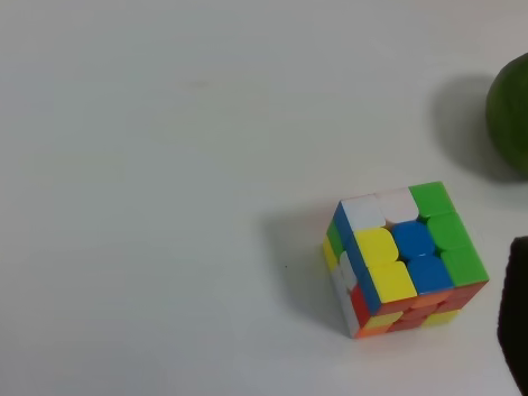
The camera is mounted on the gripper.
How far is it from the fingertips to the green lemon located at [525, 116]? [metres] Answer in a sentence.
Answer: The green lemon located at [525, 116] sits 0.254 metres from the gripper's fingertips.
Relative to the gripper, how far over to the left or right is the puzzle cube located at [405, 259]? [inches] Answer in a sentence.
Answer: The side offset from the fingertips to the puzzle cube located at [405, 259] works out to 3.2 inches to the right.
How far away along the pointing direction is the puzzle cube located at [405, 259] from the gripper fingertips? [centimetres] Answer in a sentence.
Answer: Ignoring sideways offset, the puzzle cube located at [405, 259] is ahead of the fingertips along the gripper's pointing direction by 13.4 centimetres.
